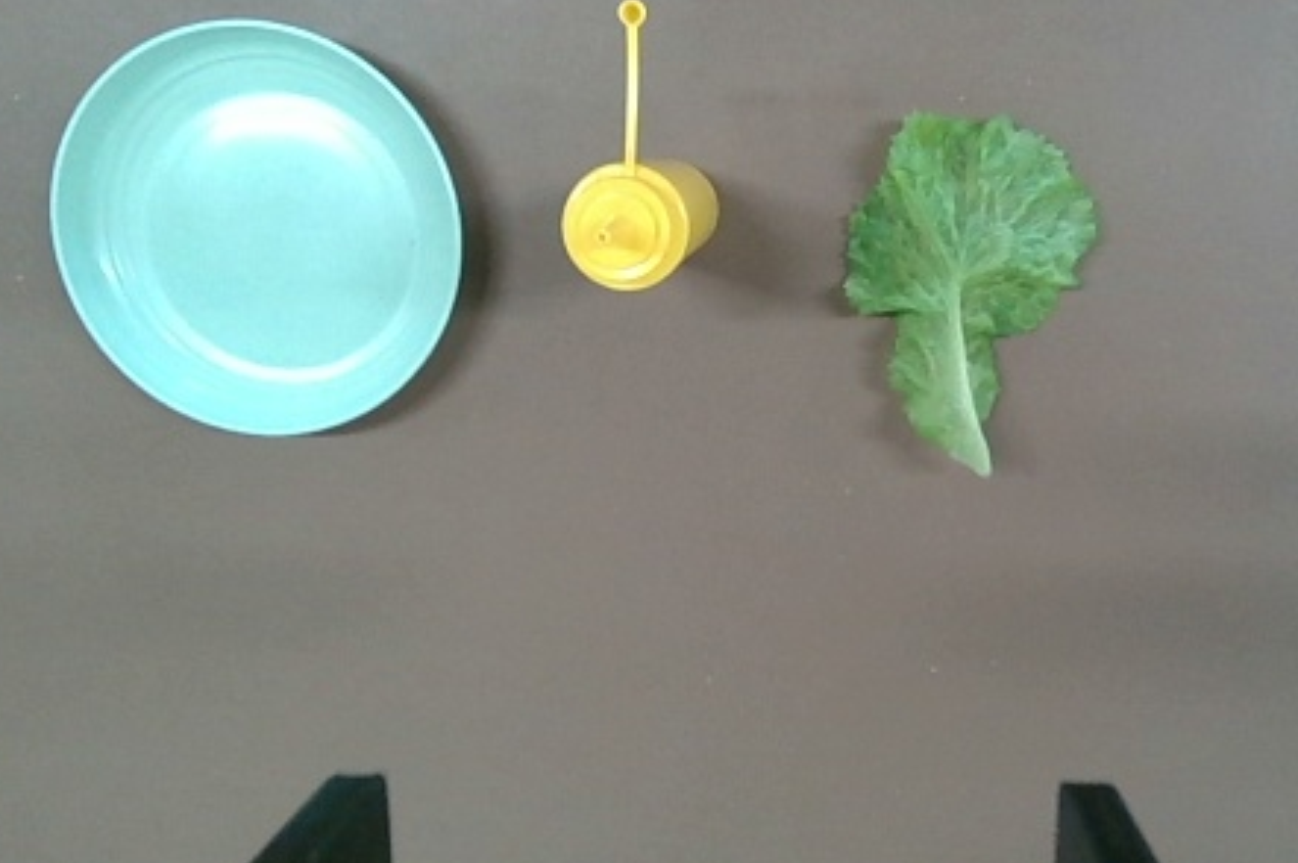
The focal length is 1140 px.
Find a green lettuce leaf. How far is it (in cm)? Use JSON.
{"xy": [973, 230], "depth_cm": 54.6}
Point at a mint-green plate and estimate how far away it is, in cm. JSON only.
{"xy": [256, 221], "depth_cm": 55.9}
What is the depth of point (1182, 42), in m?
0.546
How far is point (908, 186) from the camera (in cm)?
54.1
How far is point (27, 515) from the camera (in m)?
0.597
